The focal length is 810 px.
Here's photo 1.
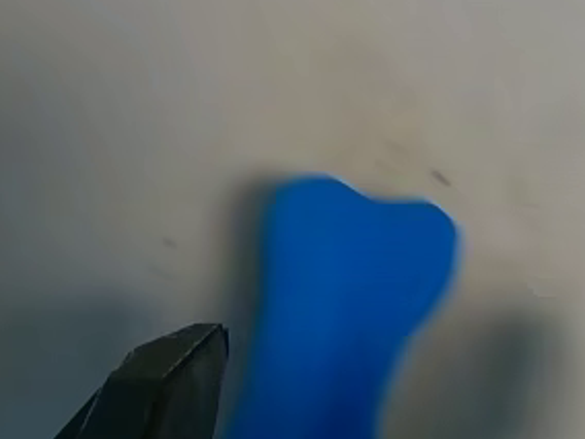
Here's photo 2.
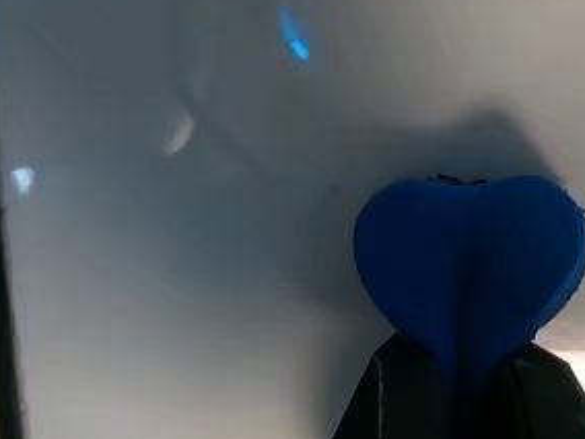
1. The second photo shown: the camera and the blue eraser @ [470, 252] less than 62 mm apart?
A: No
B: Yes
A
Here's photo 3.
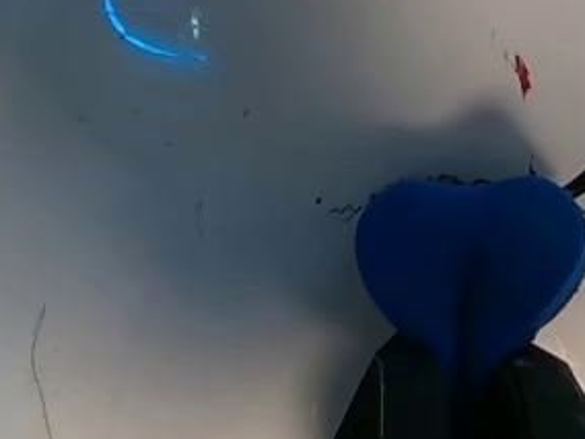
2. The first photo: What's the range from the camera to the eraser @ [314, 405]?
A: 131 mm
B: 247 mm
A
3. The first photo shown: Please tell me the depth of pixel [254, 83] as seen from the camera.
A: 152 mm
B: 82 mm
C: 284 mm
A
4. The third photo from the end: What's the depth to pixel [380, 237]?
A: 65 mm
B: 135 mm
B
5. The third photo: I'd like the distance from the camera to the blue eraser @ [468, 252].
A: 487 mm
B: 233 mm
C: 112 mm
C
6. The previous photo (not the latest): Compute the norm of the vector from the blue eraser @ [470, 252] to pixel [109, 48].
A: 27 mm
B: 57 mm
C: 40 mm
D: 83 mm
B
